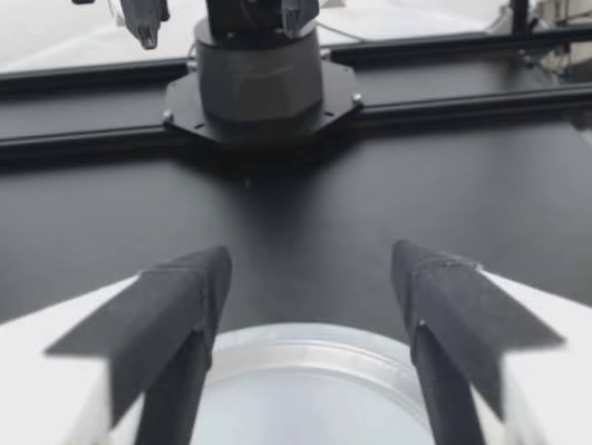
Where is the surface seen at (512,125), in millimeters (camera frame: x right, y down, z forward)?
(210, -94, 685)

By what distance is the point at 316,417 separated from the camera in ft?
1.383

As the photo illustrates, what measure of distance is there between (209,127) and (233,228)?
139 mm

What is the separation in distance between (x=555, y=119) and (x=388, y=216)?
0.748 feet

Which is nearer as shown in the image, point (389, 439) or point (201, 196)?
point (389, 439)

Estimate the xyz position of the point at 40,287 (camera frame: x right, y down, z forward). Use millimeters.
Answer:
(-193, 49, 543)

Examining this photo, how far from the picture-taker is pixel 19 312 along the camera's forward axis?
52.2cm

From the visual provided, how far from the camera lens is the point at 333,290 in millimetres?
513

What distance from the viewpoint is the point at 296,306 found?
50.4 centimetres

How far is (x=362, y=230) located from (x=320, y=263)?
0.052 m

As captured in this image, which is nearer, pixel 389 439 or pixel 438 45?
pixel 389 439

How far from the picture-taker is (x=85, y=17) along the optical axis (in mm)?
971

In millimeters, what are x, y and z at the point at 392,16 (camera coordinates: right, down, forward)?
(129, -276, 946)

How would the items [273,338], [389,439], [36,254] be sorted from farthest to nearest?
[36,254], [273,338], [389,439]

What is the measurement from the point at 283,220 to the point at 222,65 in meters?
0.167

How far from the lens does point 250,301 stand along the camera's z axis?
20.12 inches

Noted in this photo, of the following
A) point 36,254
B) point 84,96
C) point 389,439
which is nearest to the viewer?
point 389,439

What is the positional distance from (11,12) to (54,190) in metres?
0.391

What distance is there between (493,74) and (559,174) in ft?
0.685

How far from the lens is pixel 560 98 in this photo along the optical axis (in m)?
0.704

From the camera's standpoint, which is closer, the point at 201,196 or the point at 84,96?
the point at 201,196

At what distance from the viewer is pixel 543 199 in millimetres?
584

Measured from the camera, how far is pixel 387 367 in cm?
44.4
